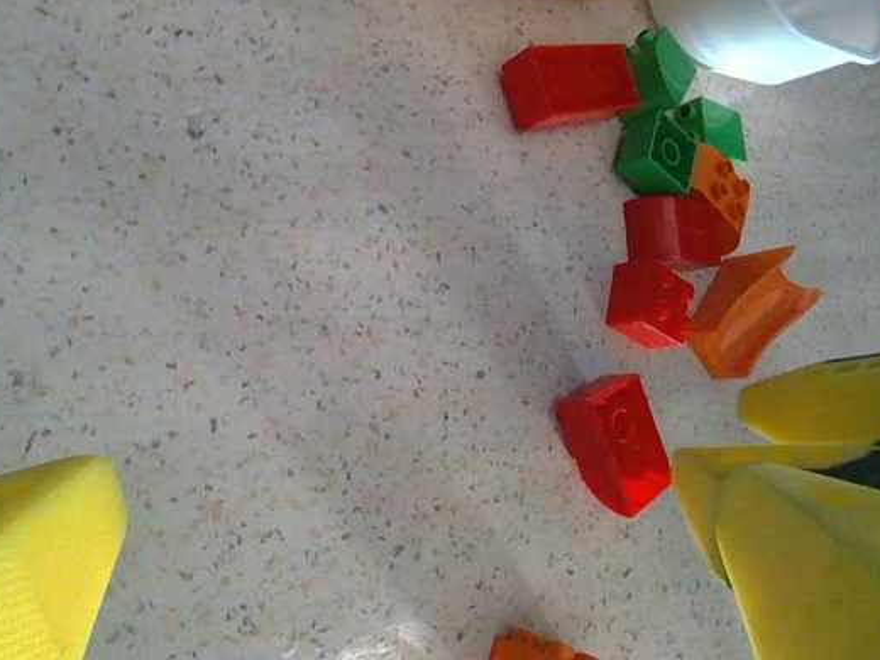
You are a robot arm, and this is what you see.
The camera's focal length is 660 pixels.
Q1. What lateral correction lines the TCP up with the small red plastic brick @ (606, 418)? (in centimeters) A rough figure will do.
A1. right by 7

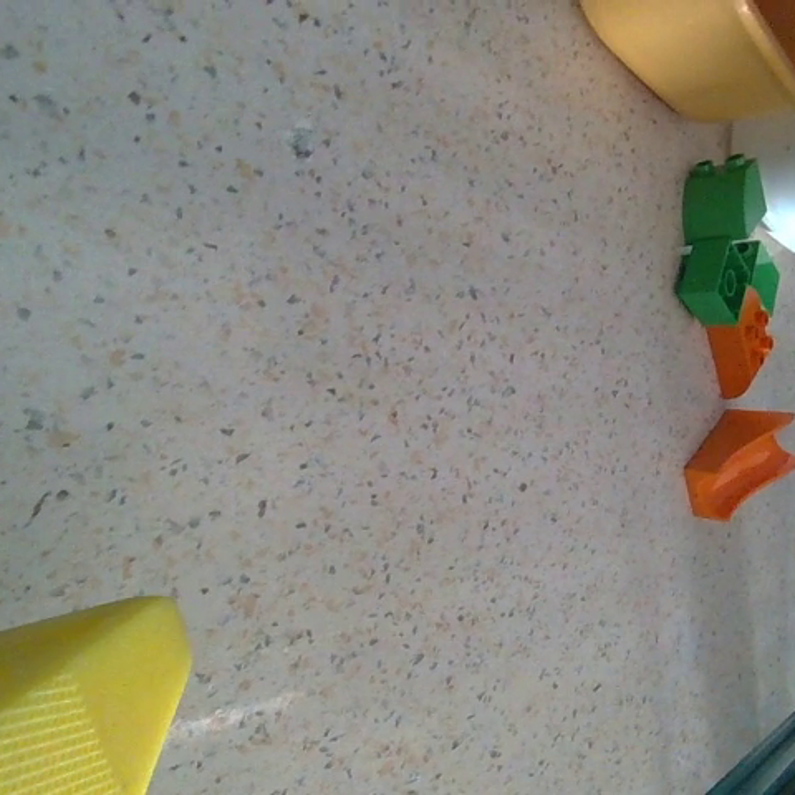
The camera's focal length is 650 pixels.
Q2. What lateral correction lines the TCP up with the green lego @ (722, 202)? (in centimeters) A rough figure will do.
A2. right by 10

